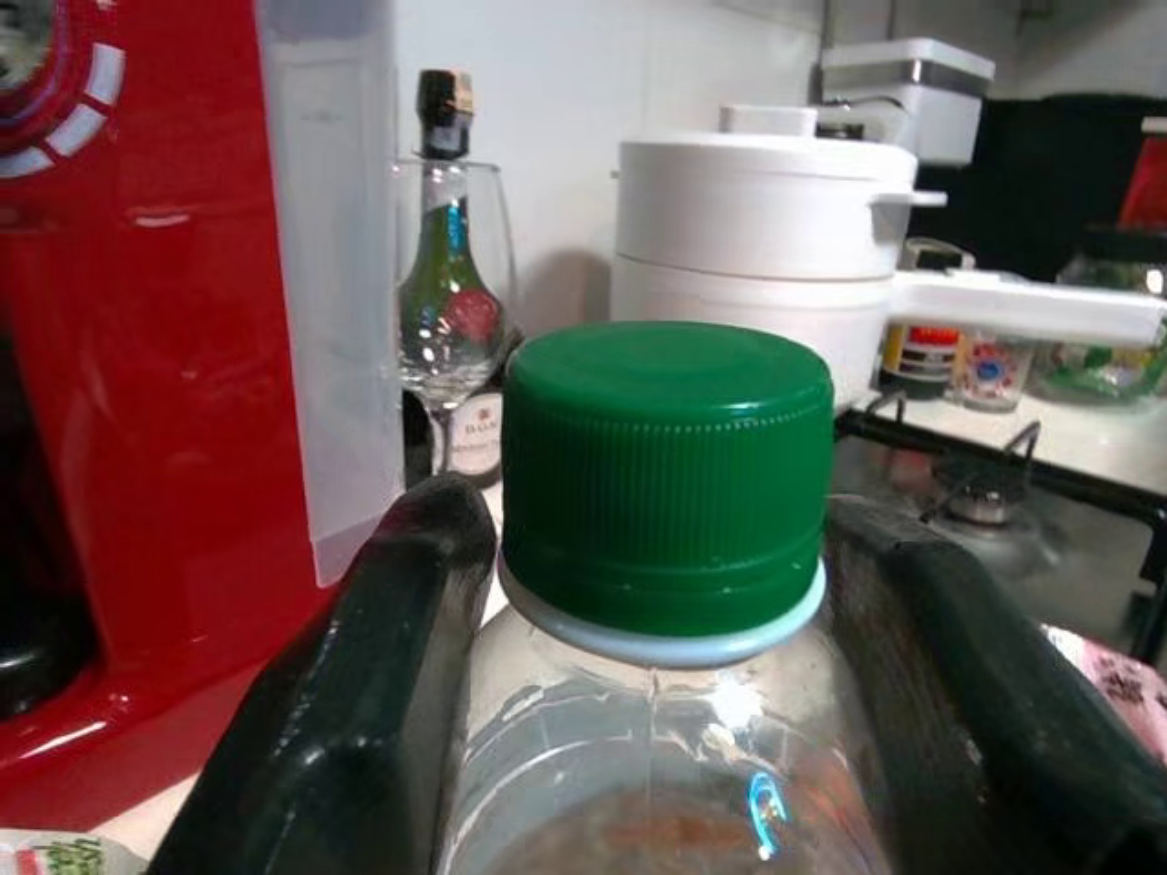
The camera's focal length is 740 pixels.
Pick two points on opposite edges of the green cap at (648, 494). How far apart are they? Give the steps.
Physical size ≈ 3.0 cm
Endpoints: (506, 494), (826, 494)
Apparent size = 826 − 506 = 320 px
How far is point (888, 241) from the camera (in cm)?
43.8
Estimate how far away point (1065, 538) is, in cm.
41.7
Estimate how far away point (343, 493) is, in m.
0.246
